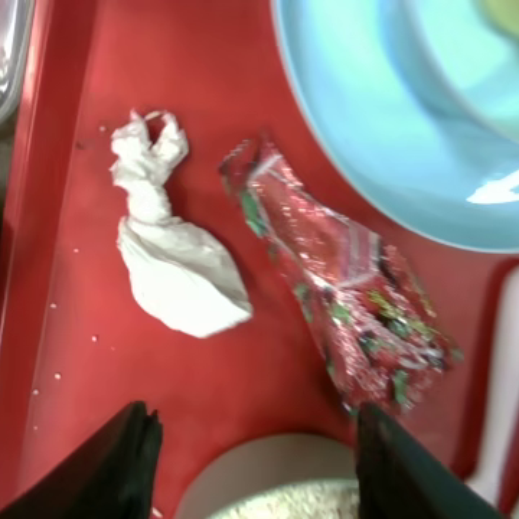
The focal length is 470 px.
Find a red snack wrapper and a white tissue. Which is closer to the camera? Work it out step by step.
Red snack wrapper: at (389, 352), depth ≈ 20.0 cm
White tissue: at (188, 286), depth ≈ 15.4 cm
Compare the depths: 15.4 < 20.0
Answer: white tissue
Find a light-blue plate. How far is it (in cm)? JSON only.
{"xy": [489, 195], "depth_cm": 18.7}
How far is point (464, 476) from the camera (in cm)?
22.8
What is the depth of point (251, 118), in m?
0.17
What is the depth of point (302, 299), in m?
0.19
